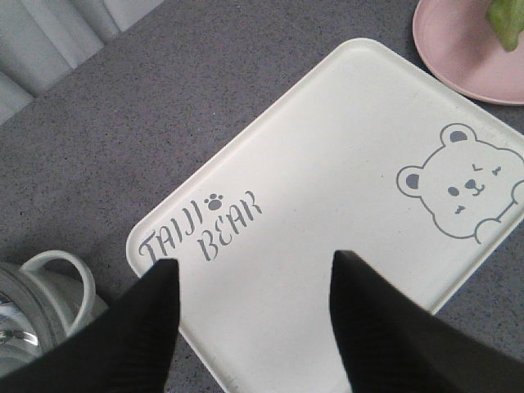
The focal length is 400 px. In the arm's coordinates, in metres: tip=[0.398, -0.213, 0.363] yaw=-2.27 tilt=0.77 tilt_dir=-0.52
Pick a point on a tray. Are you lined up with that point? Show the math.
Tray: pixel (364, 161)
Spot straight below the gripper: (294, 322)
Error right in the image ≈ 0.079 m
Error up in the image ≈ 0.161 m
Image right, in the arm's axes = (cos(yaw), sin(yaw)) = (cos(-2.27), sin(-2.27)) = (-0.644, -0.765)
Image up, in the arm's axes = (-sin(yaw), cos(yaw)) = (0.765, -0.644)
Move = error right * image right + error up * image up = 0.079 * (-0.644, -0.765) + 0.161 * (0.765, -0.644) = (0.072, -0.164) m
Goal = tip + move = (0.398, -0.213) + (0.072, -0.164) = (0.470, -0.377) m
Length of the move = sqrt(0.072^2 + (-0.164)^2) = 0.179 m
Lined up (within 0.02 m)? 0.179 >= 0.02, so no
